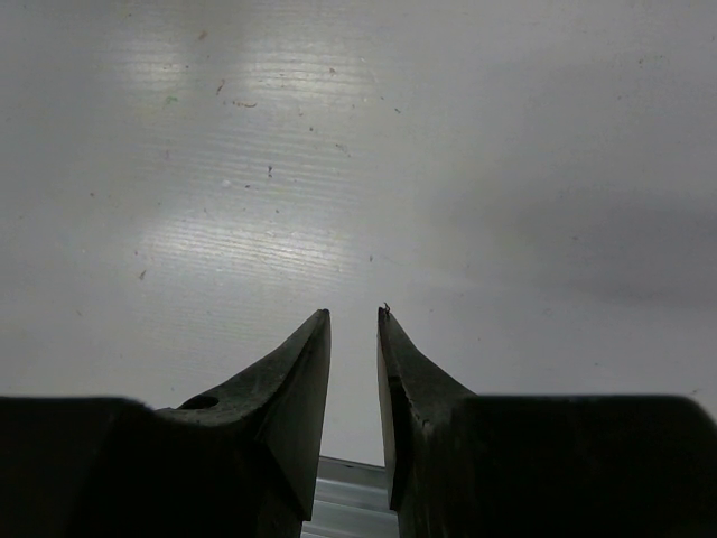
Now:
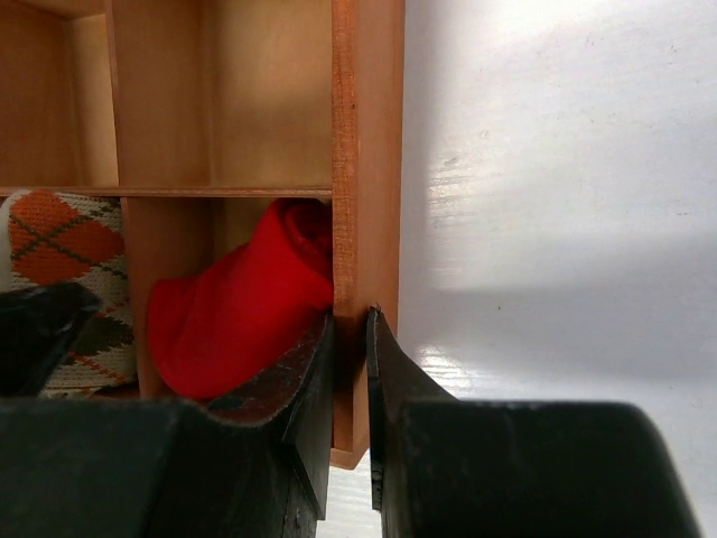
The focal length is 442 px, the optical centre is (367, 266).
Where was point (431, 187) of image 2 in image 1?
out of view
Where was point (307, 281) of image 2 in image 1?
out of view
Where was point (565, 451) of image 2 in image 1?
on the gripper
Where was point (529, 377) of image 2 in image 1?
out of view
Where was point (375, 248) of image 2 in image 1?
out of view
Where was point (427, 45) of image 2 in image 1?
out of view
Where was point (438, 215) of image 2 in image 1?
out of view
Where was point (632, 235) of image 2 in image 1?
out of view
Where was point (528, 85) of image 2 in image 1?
out of view
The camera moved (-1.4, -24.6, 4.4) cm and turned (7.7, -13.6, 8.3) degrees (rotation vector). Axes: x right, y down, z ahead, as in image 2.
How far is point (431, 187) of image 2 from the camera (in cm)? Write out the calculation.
Match in image 1: out of view, so can't triangulate
Depth ≈ 16.5 cm
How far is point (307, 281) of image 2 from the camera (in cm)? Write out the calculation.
Match in image 1: out of view, so can't triangulate
Depth ≈ 13.5 cm
